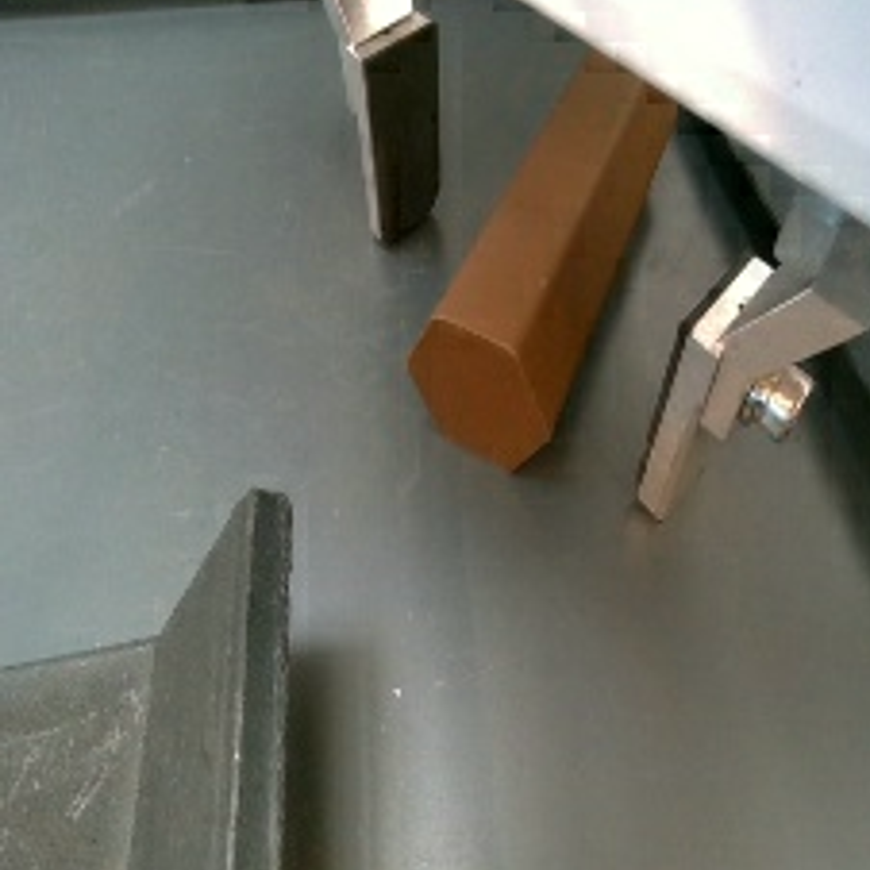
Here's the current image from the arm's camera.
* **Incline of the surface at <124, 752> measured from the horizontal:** 3 degrees
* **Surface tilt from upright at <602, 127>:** 89 degrees
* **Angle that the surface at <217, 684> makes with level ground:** 50 degrees
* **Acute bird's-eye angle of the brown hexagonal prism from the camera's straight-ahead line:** 36 degrees
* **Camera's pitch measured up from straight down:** 39 degrees
